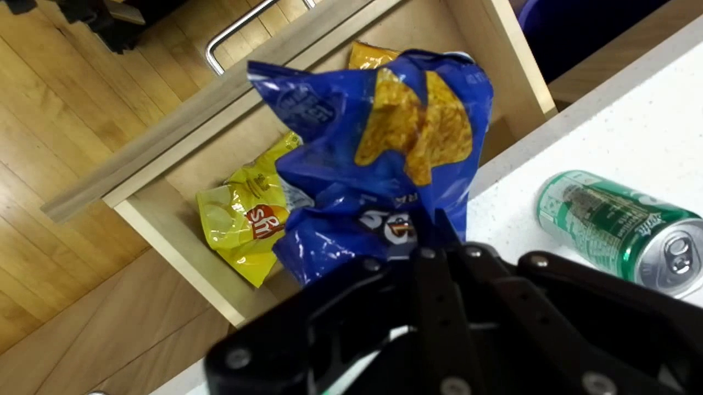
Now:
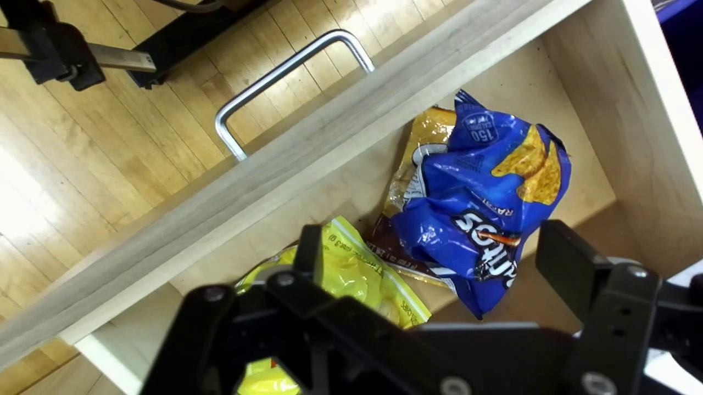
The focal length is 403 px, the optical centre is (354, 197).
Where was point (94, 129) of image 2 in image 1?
[67, 94]
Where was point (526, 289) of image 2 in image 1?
hidden
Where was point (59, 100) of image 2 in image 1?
[32, 66]
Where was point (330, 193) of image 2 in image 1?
hidden
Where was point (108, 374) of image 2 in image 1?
[138, 231]
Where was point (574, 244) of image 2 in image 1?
on the gripper
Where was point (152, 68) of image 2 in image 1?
[142, 21]
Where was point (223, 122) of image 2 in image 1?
[210, 51]
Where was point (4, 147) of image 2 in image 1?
out of view
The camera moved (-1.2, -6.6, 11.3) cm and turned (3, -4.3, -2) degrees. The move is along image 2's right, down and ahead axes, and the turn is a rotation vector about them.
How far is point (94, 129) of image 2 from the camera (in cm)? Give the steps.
Match in image 1: (67, 94)
Lens distortion: small
With the camera's turn undone = (67, 94) rotated by (-3, 4.3, 2) degrees = (117, 112)
Shift in x = 117 - 94 = 23 px
Pixels from centre = 117 - 354 = -237 px
Depth = (focal length * move right - pixels from centre * move ahead) / shift = (403 * (-1.2) - (-237) * 11.3) / 23 = (-483.6 - (-2678.1)) / 23 = 2194.5 / 23 = 95.4 cm
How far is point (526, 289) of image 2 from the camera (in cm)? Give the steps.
Match in image 1: hidden, so can't triangulate
Depth by eye ~ 34.3 cm
